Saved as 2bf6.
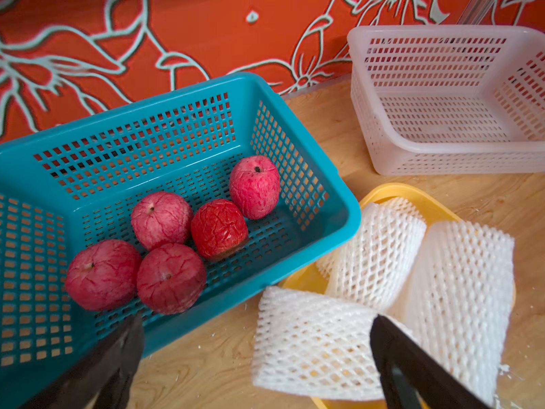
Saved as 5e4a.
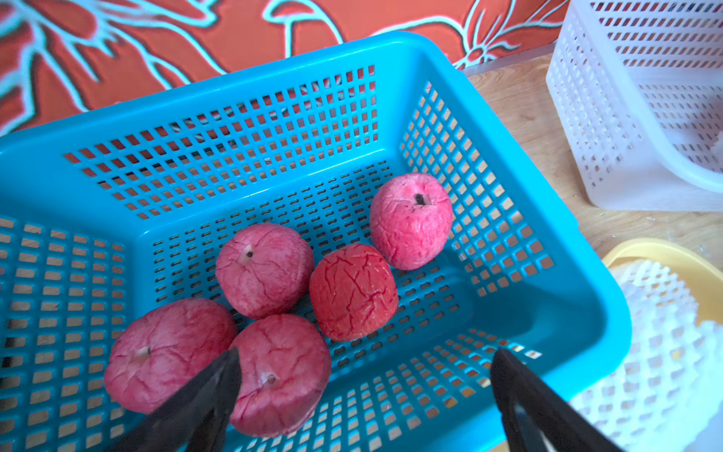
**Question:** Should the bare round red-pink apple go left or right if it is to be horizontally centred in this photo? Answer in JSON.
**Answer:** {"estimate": "right"}

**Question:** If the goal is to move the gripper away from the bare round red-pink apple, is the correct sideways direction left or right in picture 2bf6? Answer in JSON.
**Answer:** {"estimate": "right"}

